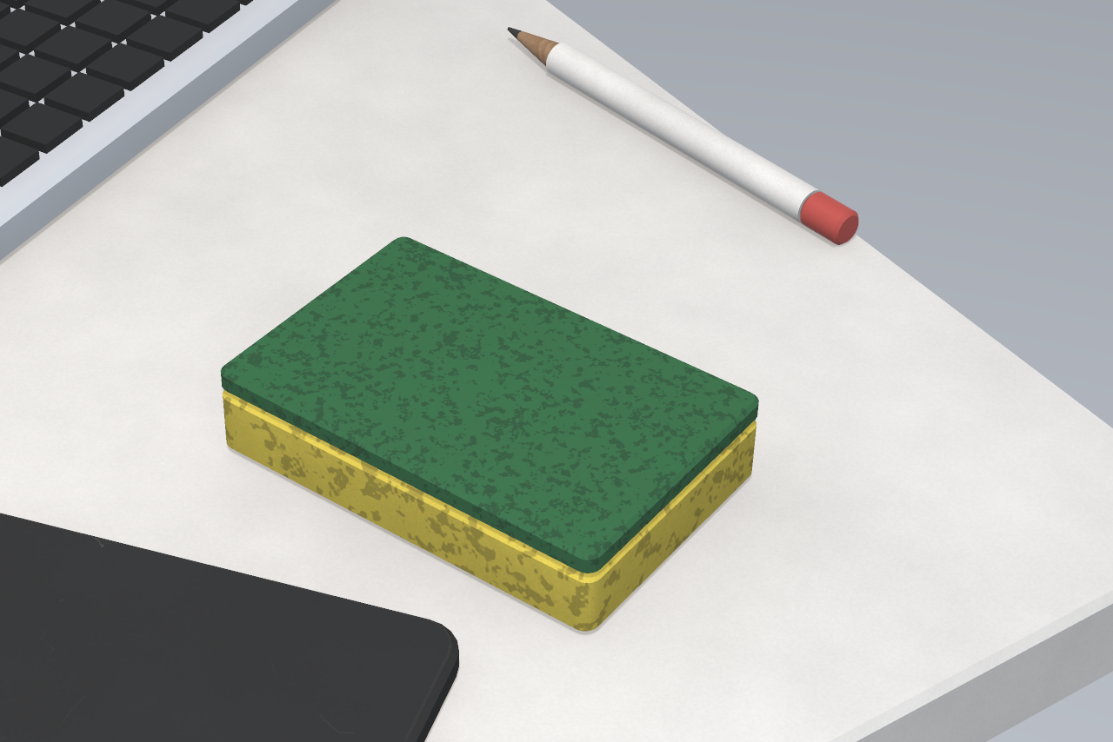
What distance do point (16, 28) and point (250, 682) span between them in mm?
272

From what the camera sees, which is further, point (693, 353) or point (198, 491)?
point (693, 353)

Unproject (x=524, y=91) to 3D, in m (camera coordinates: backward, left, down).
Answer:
(-0.715, 0.010, -0.084)

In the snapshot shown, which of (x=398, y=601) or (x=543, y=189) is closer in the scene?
(x=398, y=601)

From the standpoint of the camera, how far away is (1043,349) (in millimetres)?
1743

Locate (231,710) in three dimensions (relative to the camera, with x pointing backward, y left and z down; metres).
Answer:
(-0.506, 0.069, 0.072)

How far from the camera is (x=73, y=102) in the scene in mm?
674

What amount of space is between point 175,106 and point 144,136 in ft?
0.05

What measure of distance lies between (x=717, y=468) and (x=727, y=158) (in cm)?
14.2

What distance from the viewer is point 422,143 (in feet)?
2.27

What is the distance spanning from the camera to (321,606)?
1.741 feet

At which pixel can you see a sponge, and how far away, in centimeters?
[492, 428], 55.4 centimeters

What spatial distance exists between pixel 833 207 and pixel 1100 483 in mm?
117

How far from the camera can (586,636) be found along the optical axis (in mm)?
537

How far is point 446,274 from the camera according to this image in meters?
0.60

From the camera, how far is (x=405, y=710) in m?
0.51

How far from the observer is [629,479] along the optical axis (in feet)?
1.78

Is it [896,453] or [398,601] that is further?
[896,453]
